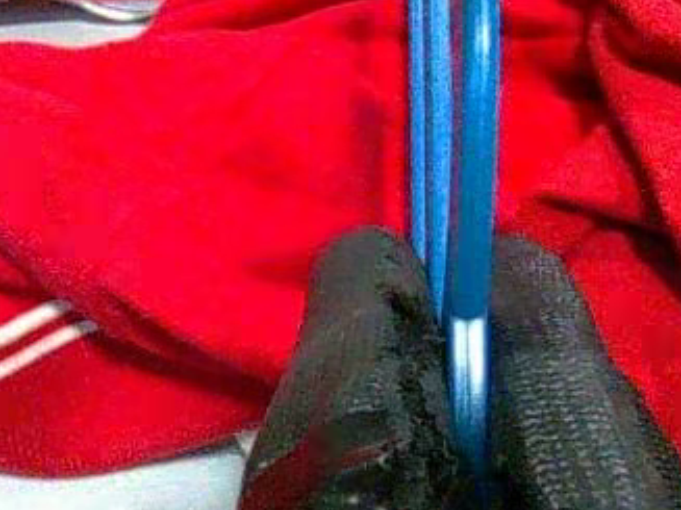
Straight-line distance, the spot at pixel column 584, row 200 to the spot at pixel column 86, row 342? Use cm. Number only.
9.3

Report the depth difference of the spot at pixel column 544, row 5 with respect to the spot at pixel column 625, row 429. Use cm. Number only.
11.4

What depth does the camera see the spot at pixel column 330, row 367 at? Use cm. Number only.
6.6

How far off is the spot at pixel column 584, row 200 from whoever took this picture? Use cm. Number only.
14.5

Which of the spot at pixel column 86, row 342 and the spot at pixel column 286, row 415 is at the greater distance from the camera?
spot at pixel column 86, row 342

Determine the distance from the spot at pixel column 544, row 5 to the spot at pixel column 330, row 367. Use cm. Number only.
13.4

